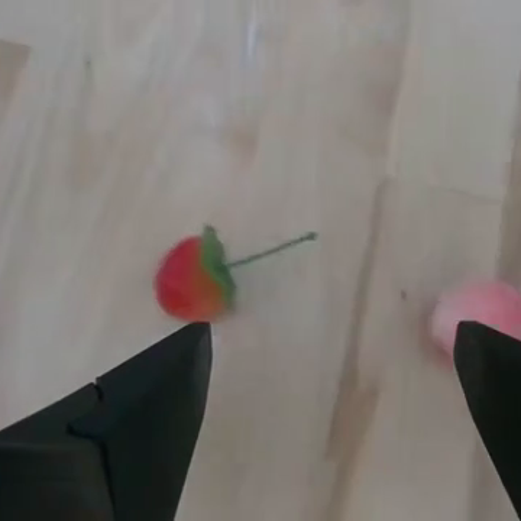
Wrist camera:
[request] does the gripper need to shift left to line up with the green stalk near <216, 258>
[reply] Yes.
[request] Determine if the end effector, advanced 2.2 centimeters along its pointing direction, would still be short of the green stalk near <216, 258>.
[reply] Yes.
